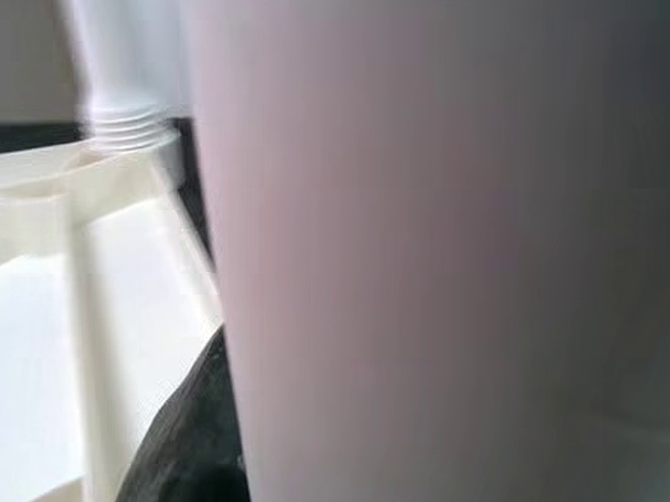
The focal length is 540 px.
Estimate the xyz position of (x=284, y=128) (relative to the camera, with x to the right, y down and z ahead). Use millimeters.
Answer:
(-5, -11, 50)

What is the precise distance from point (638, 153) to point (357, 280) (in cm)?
2.6

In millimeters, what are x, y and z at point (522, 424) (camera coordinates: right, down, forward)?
(19, 17, 53)

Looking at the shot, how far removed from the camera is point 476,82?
0.143 feet

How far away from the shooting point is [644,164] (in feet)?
0.142

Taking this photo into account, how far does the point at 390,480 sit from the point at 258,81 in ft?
0.142

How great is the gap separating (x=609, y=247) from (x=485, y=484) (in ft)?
0.091

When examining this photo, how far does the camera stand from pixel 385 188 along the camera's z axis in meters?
0.048

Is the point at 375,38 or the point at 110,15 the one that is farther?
the point at 110,15

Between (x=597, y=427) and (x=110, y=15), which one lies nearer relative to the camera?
(x=597, y=427)

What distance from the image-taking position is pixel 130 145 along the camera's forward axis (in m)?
0.421

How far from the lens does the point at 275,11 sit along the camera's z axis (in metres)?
0.045

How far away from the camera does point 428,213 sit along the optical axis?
47mm

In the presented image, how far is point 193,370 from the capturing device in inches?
2.89

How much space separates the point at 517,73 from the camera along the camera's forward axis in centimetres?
4.3

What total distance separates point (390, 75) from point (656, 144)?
23 millimetres

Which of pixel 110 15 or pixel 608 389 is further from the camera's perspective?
pixel 110 15

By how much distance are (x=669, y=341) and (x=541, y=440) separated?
1.6 centimetres

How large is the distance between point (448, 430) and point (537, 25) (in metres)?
0.038

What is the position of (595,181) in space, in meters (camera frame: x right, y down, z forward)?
(0.022, -0.006, 0.044)

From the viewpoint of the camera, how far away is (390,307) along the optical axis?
2.01 inches
